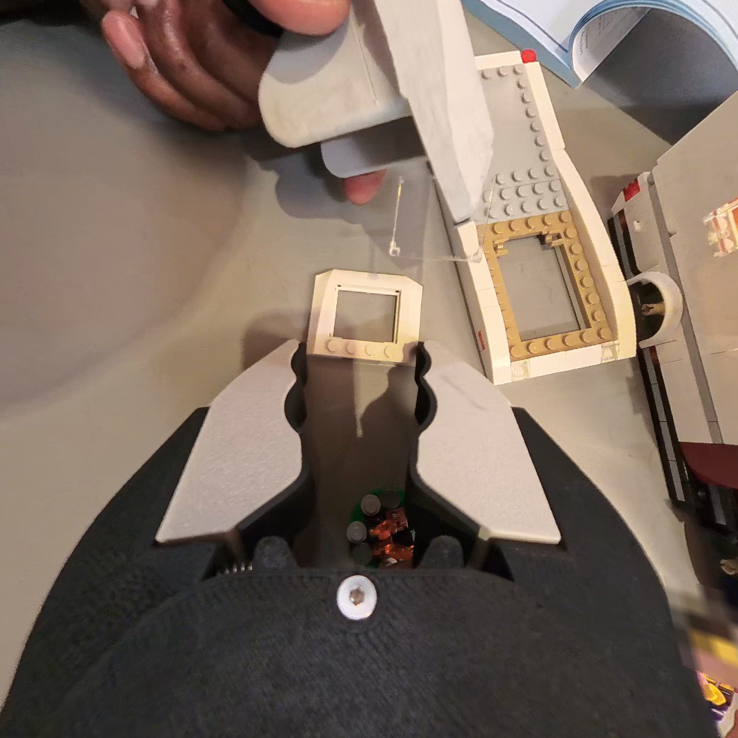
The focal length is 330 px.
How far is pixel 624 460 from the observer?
0.480ft

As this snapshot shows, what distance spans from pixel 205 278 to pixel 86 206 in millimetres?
67

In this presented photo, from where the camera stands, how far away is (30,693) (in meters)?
0.04

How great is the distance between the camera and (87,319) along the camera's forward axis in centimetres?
14.4

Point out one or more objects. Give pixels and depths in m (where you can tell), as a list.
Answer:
- thin transparent pane (423, 222)
- open instruction booklet (612, 15)
- white roof panel (544, 226): 0.156 m
- grey table (96, 269): 0.147 m

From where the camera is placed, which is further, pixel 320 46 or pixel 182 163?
pixel 182 163

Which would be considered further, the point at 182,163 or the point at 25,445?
the point at 182,163

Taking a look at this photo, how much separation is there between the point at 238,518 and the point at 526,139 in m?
0.20

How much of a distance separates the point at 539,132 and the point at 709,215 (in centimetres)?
8.3

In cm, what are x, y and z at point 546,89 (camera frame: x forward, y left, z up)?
(17.4, -9.2, 14.5)

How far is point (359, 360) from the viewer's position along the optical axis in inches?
5.79

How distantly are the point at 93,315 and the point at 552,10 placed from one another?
271 mm

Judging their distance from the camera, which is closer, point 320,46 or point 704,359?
point 320,46

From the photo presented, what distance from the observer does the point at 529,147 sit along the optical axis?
0.16m

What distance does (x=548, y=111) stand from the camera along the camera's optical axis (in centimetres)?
16.4

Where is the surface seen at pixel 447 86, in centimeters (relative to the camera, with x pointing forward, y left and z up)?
(7.8, -1.8, 6.6)

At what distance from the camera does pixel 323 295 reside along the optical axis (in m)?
0.15

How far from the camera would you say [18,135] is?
155 millimetres
